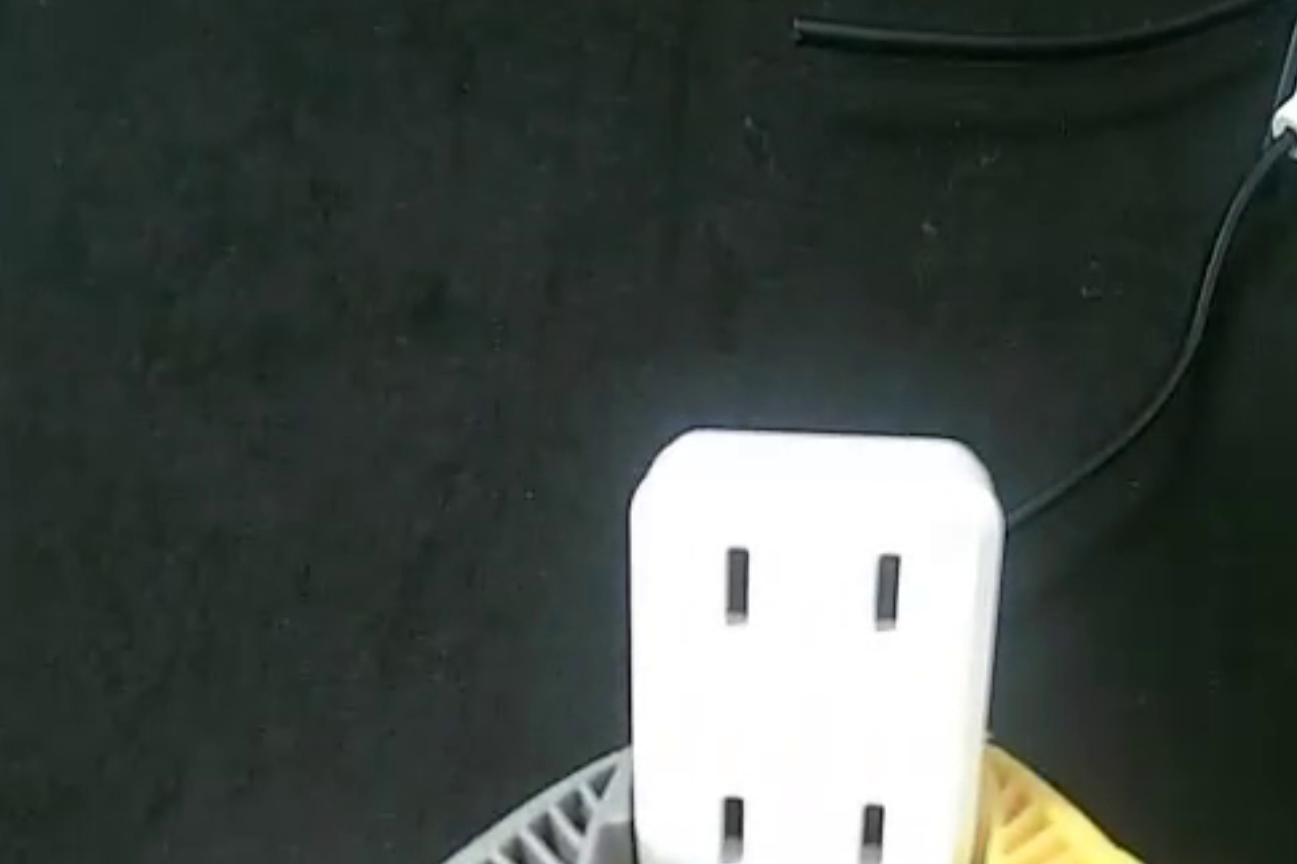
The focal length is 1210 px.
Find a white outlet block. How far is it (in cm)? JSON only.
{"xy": [819, 688], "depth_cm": 10.7}
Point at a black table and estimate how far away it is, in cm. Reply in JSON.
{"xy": [274, 314], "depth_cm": 26.0}
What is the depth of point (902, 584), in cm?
10.4
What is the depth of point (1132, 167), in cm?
22.7
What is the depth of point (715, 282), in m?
0.24
